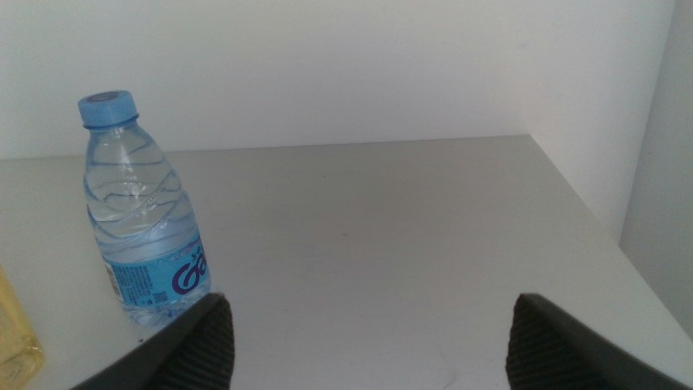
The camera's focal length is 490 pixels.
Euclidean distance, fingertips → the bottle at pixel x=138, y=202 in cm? 23.1
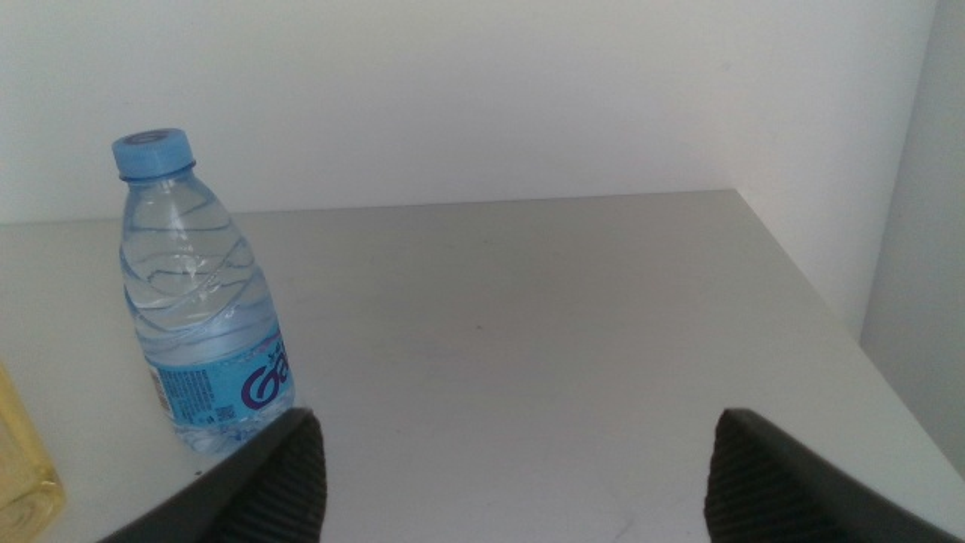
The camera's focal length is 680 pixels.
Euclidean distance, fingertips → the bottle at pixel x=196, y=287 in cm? 23.4
